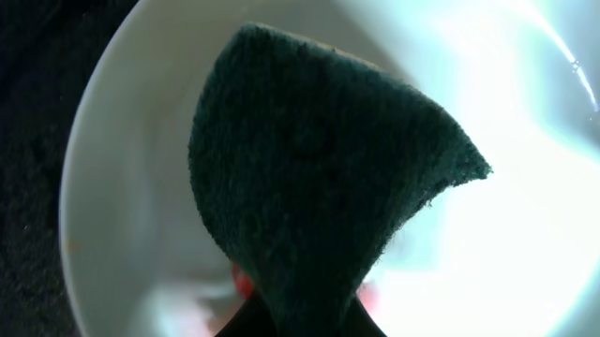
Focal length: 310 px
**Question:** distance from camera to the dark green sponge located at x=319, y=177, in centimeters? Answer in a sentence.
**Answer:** The dark green sponge located at x=319, y=177 appears at a camera distance of 6.2 cm.

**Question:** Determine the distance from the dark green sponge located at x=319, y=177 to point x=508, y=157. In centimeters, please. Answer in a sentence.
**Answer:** The dark green sponge located at x=319, y=177 and point x=508, y=157 sit about 8.0 cm from each other.

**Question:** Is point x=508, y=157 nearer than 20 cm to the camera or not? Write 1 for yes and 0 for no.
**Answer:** 1

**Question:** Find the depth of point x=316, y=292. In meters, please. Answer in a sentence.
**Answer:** The distance from the camera to point x=316, y=292 is 0.064 m.

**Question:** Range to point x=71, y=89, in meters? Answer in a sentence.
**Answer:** The depth of point x=71, y=89 is 0.091 m.

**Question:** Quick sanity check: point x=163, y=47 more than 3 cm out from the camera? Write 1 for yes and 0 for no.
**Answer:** 1

